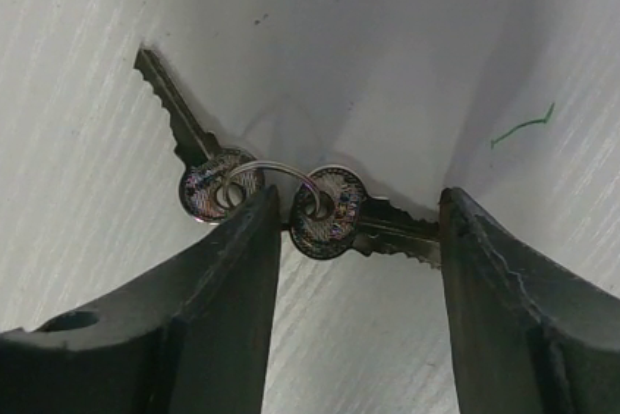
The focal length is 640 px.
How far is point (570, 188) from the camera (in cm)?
15.2
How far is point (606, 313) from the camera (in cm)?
7.7
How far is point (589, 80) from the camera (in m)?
0.14
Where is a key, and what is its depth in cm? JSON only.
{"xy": [356, 222], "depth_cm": 15.5}
